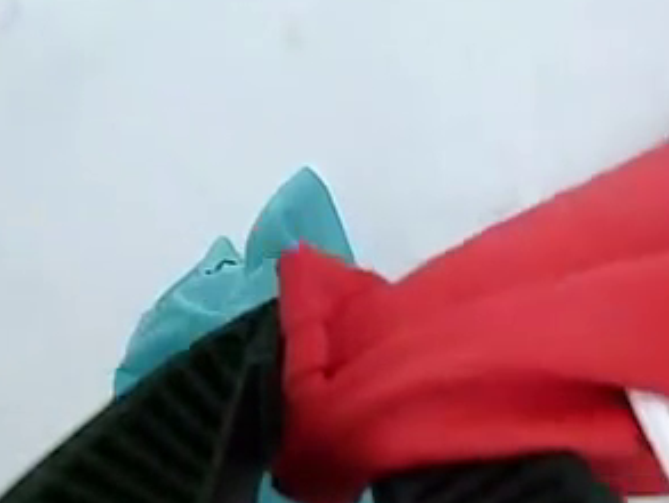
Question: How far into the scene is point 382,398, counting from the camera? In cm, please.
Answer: Roughly 11.1 cm from the viewpoint.

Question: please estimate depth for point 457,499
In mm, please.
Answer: Looks like 103 mm.

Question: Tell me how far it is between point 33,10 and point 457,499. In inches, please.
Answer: Somewhere around 23.8 in.

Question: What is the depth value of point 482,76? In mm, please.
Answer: I'd estimate 426 mm.

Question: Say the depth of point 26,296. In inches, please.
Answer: Depth: 21.5 in.

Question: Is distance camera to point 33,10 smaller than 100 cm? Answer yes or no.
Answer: yes

